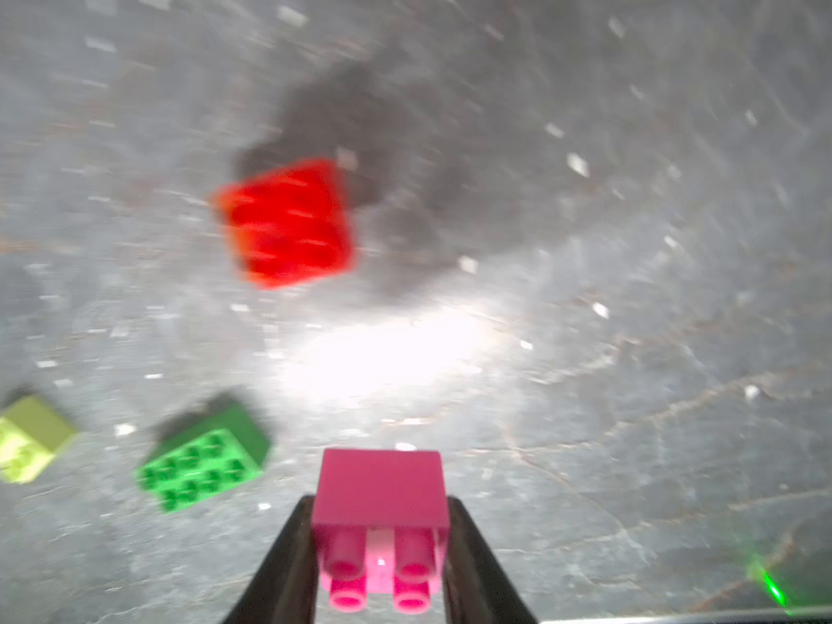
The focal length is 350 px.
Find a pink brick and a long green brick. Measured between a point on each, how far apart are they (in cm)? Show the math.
Pink brick: at (381, 510), depth: about 8.3 cm
Long green brick: at (211, 458), depth: about 17.2 cm
Offset in the image plane: about 8.7 cm
Depth offset = 17.2 - 8.3 = 8.9 cm
Straight-line distance = sqrt(offset in the image plane^2 + depth offset^2) = sqrt(8.7^2 + 8.9^2) = 12.4 cm
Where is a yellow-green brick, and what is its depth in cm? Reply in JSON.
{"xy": [21, 440], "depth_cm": 18.4}
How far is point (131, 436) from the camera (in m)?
0.202
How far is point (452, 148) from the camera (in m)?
0.130
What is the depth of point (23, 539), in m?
0.252
